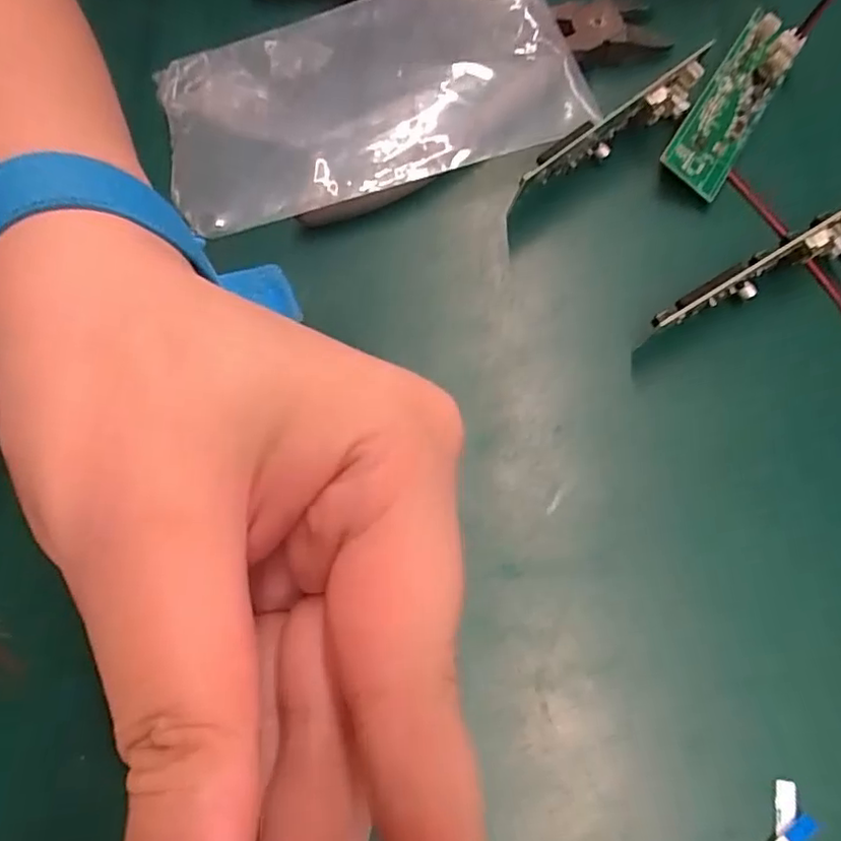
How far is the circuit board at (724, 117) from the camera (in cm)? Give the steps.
Edges: (781, 21), (680, 180)
Real size ≈ 6.3 cm
Apparent size = √((781 - 680)² + (180 - 21)²) = 188 px
Focal length ≈ 630 px
Distance from the camera = focal length · real size / apparent size = 630 · 6.3 / 188 = 21.1 cm
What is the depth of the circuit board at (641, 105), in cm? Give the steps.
Edges: (522, 185), (702, 65)
Real size ≈ 6.9 cm
Apparent size = √((702 - 522)² + (185 - 65)²) = 216 px
Distance from the camera = focal length · real size / apparent size = 630 · 6.9 / 216 = 20.1 cm
